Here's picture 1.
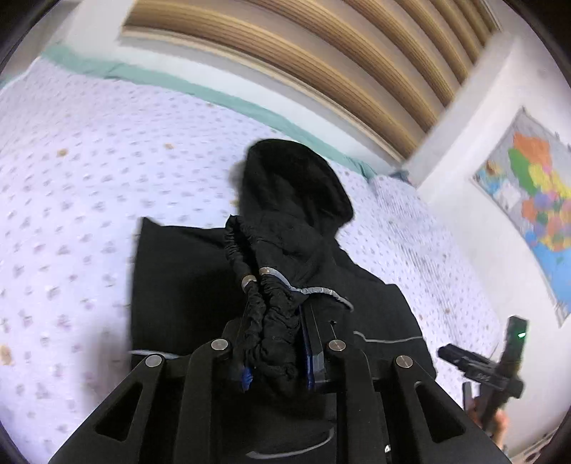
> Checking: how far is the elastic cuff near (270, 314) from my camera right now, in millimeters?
~92 millimeters
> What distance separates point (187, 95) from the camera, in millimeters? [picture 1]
~515 millimeters
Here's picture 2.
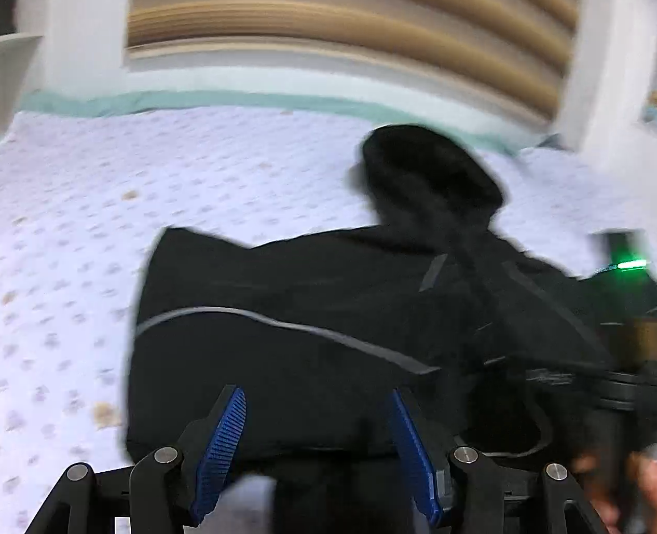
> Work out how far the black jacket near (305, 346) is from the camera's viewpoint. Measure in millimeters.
~256 millimeters
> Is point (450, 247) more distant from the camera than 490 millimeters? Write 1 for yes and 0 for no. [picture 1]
1
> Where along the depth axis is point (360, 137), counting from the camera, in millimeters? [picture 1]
~868 millimeters
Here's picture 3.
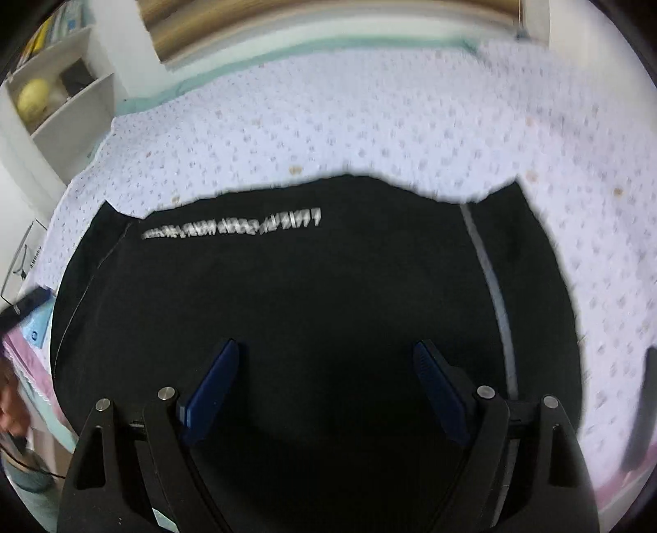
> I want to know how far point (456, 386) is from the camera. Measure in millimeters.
~80 millimeters
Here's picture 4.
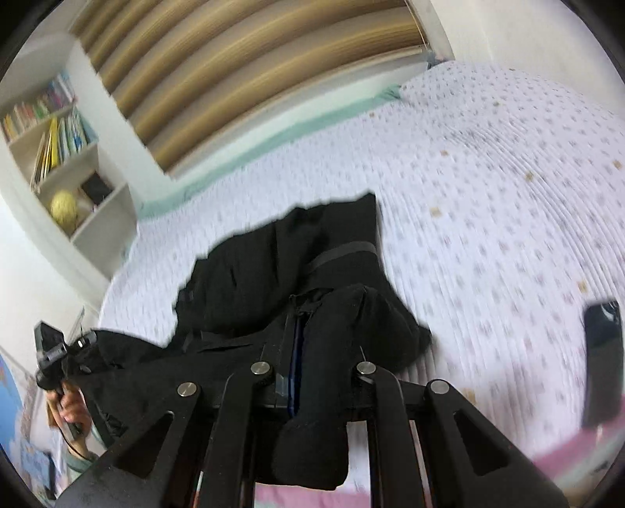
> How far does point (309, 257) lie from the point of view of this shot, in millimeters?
~408 millimeters
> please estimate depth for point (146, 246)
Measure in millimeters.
~1061 millimeters
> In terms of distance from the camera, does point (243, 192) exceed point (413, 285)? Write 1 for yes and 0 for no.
1
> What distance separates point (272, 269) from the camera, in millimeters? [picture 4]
~409 millimeters
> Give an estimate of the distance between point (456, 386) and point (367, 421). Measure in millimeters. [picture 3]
~52 millimeters
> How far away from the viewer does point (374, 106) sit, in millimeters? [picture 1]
~740 millimeters
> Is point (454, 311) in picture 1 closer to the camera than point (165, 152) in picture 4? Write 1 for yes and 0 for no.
1
